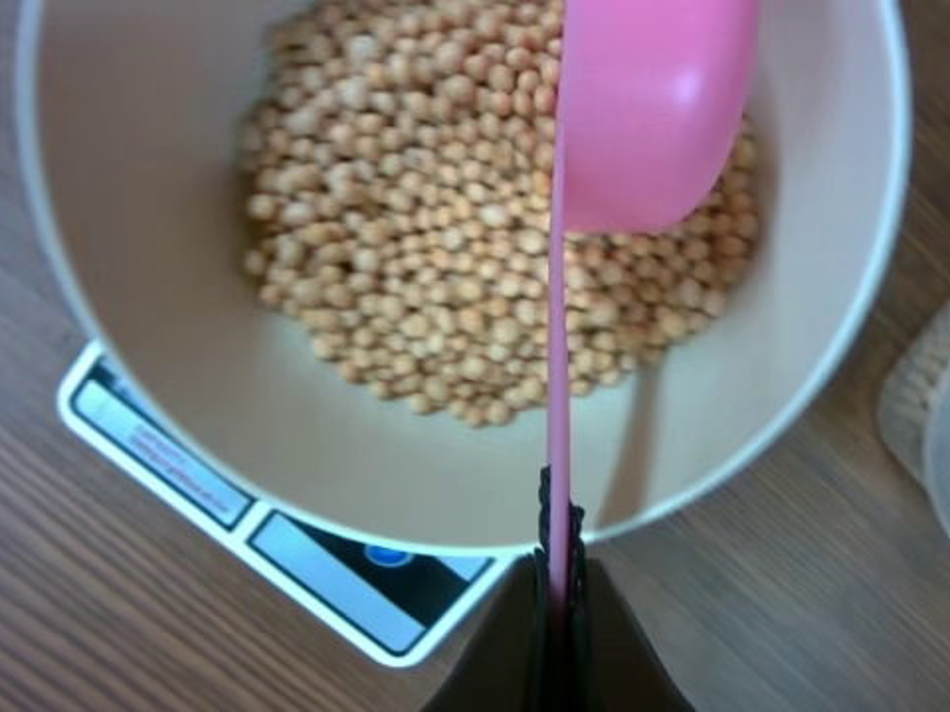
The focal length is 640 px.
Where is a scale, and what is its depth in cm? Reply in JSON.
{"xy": [394, 596], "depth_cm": 21.7}
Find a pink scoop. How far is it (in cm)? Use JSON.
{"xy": [658, 52], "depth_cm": 9.8}
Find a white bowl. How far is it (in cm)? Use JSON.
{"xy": [139, 70], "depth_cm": 14.1}
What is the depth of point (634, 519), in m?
0.131
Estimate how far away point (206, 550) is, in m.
0.230
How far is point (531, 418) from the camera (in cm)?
17.8
